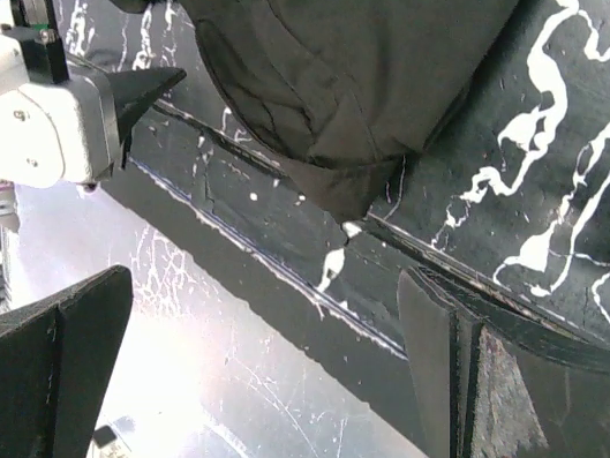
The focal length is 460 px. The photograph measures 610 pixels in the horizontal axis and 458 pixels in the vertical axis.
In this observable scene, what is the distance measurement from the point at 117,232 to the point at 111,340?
16.98 inches

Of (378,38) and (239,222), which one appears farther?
(239,222)

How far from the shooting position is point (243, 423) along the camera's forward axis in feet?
1.423

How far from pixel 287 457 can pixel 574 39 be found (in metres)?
0.372

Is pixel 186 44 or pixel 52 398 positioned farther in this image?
pixel 186 44

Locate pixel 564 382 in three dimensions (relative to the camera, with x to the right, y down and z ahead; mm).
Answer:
(35, 21, 63)

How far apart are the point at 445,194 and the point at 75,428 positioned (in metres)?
0.211

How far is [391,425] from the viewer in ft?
1.030

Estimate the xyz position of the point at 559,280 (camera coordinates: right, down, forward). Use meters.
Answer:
(0.125, 0.025, 0.227)

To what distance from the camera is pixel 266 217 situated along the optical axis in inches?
14.04

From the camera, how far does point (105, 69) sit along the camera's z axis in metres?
0.472

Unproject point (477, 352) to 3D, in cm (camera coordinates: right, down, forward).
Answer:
(3.3, 2.4, 8.9)

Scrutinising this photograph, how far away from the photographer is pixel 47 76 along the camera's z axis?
0.154 meters

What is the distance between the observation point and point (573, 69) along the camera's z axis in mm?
205

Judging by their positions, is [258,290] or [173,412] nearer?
[258,290]

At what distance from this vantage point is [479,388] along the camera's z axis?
89mm

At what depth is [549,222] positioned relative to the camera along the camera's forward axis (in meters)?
0.224

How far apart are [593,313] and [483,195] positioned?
0.248 ft

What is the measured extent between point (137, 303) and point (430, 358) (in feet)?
1.554

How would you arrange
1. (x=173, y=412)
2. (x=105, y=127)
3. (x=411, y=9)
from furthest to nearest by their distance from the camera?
(x=173, y=412) > (x=411, y=9) > (x=105, y=127)

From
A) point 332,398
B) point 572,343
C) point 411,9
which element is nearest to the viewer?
point 572,343

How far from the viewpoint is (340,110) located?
0.235 metres

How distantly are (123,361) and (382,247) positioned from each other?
1.452ft
